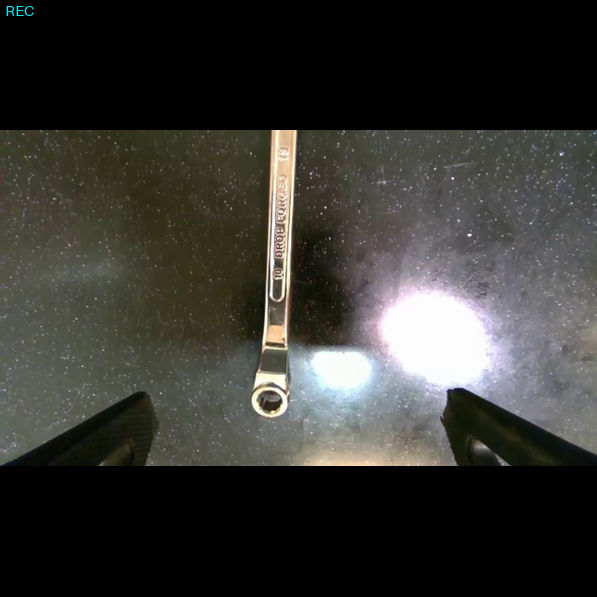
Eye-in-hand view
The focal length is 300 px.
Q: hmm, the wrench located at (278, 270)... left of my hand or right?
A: Left.
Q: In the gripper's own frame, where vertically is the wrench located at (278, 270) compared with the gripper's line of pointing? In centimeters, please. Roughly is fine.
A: Up 2 centimetres.
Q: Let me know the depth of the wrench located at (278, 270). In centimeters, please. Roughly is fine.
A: 15 centimetres.
